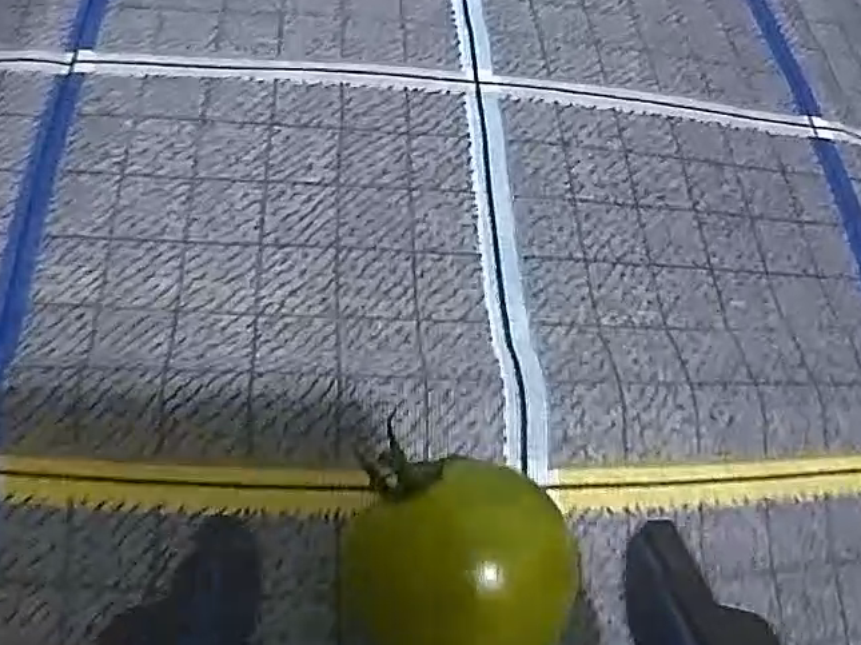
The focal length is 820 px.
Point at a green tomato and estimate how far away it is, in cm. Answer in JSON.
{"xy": [459, 558], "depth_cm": 11.2}
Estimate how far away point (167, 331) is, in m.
0.156
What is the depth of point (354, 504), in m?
0.146
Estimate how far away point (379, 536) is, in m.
0.117
